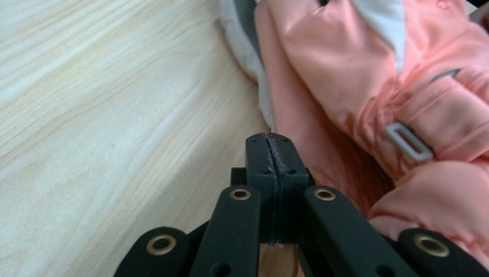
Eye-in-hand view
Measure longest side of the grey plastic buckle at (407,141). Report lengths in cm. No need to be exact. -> 2
